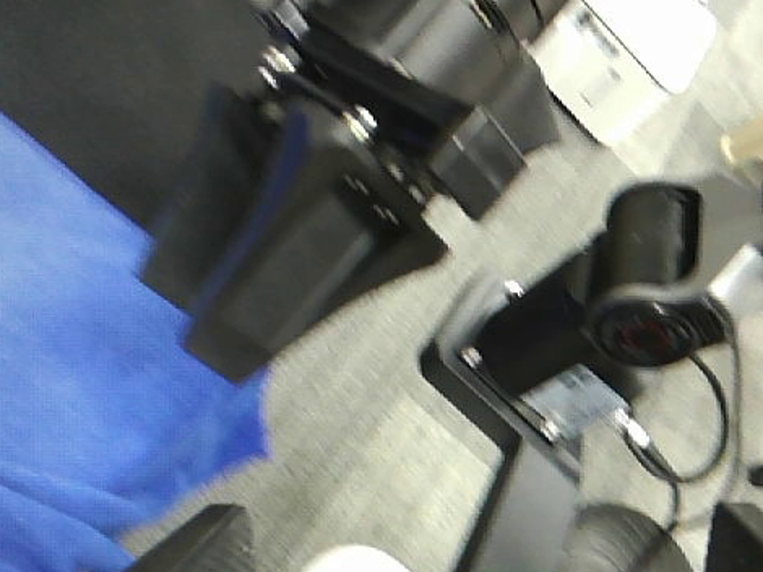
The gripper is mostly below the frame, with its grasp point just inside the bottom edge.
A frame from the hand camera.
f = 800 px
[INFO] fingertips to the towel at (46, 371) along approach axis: 10.9 inches.
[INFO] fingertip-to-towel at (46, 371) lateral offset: 8.4 inches to the left.
